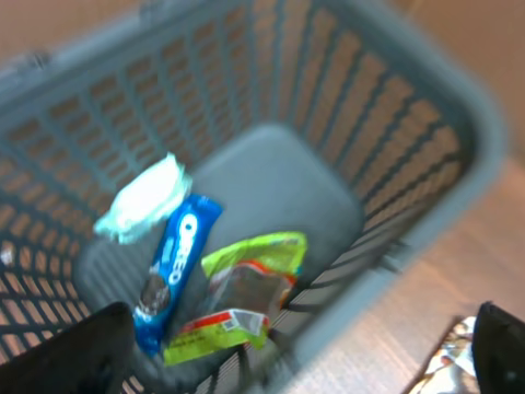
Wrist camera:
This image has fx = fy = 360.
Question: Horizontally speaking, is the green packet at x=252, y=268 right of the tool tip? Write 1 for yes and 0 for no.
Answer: 0

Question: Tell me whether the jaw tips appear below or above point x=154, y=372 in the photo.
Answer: above

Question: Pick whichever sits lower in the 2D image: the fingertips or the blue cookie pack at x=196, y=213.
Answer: the fingertips

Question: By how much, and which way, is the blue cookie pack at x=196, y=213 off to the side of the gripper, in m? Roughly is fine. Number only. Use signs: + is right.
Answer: -0.13

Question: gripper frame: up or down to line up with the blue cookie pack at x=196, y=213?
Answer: down

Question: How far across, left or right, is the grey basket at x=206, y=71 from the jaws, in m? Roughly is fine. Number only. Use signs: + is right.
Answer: -0.10

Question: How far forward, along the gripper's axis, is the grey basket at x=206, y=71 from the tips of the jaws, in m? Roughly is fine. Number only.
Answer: 0.32

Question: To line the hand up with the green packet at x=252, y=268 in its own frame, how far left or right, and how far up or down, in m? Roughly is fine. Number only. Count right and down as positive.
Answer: -0.05, 0.18

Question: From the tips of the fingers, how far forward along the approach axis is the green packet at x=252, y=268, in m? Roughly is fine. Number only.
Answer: 0.26

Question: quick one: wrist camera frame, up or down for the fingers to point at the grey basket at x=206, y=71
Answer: up

